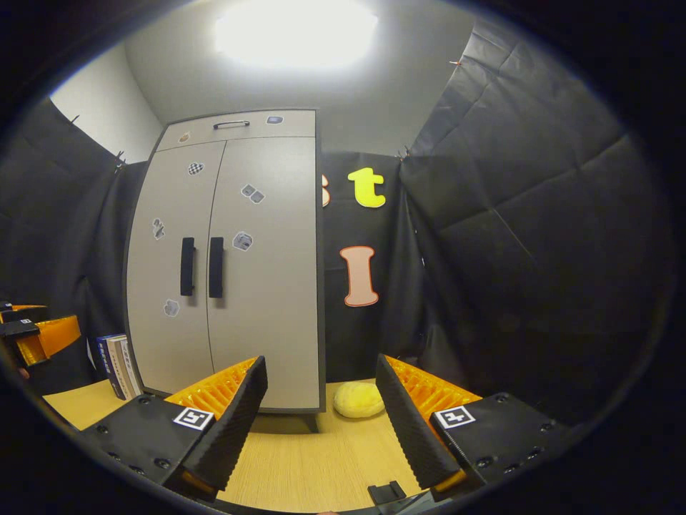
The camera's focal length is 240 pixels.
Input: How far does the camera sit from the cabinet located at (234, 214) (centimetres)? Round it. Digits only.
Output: 48
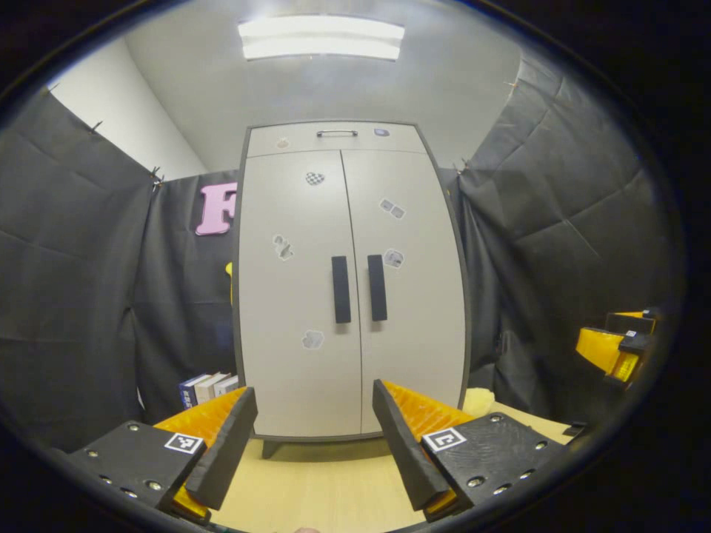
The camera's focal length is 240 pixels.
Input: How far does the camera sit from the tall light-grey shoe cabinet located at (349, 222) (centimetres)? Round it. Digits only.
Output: 53
